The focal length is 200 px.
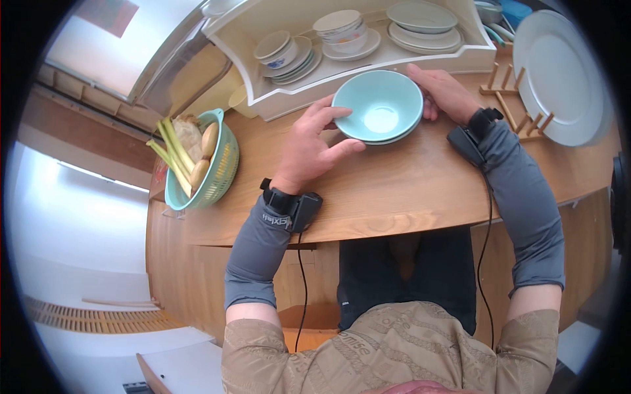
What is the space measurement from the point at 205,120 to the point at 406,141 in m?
0.481

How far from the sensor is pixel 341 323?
0.511 m

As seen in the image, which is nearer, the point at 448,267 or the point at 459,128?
the point at 459,128

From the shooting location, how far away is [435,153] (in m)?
0.287

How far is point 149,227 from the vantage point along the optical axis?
9.138ft

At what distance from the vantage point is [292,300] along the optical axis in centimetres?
122.4

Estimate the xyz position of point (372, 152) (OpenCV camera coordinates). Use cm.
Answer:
(9.1, -8.6, 33.3)

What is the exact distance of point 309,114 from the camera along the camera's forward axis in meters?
0.288

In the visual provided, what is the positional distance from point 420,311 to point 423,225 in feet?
0.707

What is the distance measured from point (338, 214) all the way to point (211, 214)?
370 millimetres

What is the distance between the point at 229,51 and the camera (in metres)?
0.343

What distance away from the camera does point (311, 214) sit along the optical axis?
12.73 inches

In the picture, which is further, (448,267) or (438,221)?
(448,267)

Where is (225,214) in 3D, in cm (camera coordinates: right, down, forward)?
(-23.9, 2.8, 47.3)

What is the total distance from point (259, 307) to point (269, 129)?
39.8 centimetres

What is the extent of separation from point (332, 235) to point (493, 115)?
32.8 centimetres

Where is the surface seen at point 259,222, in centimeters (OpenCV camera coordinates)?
(-10.0, 3.3, 32.5)

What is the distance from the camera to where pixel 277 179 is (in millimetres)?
312

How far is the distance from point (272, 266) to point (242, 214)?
6.28 inches

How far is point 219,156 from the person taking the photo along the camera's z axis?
1.214ft
